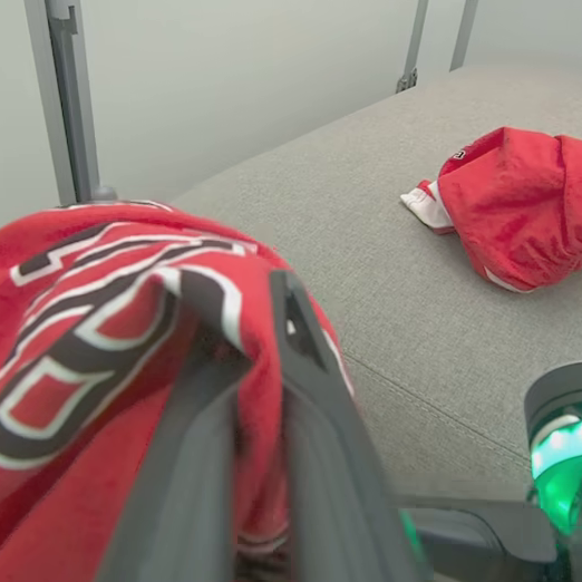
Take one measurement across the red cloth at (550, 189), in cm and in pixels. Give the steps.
True span ≈ 12.9 cm
Edge pixels: (510, 287), (572, 137)
Apparent span = √((572 − 510)² + (287 − 137)²) = 162 px
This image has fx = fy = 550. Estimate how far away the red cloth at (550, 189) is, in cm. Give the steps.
Distance = focal length × true span / apparent span = 550 × 12.9 / 162 = 43.8 cm
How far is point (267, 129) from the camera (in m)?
1.132
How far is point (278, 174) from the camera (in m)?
0.627
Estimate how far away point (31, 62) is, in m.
0.663
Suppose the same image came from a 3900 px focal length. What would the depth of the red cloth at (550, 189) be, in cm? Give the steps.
Distance = focal length × true span / apparent span = 3900 × 12.9 / 162 = 310.6 cm
